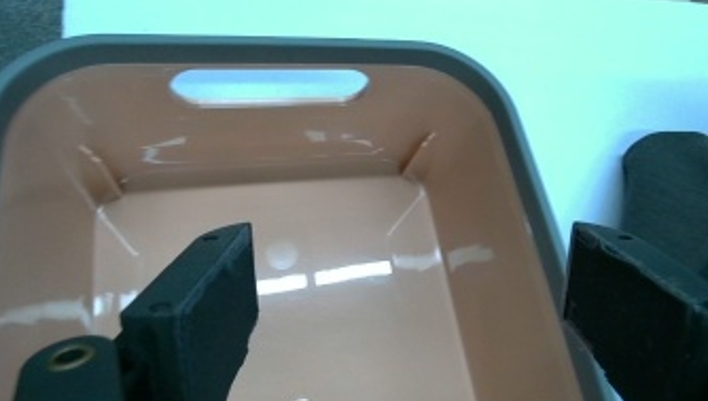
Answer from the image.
Q1. Estimate how far from the lens the surface at (689, 363) is. A rough figure will do.
A1. About 6 cm

Q2. Looking at this photo, what's the depth of the surface at (620, 18)? A rough figure will do.
A2. About 38 cm

Q3. The surface at (598, 270) or the surface at (592, 385): which one is farther away from the camera?
A3. The surface at (592, 385)

Q4. What's the camera depth reading for the surface at (372, 340)? A rough figure will do.
A4. About 23 cm

Q5. I want to know how far the surface at (620, 18) is from the surface at (689, 363). A rough figure will do.
A5. About 40 cm

Q6. How far away does the surface at (416, 287) sit from the point where this was shot? A rough figure will do.
A6. About 24 cm

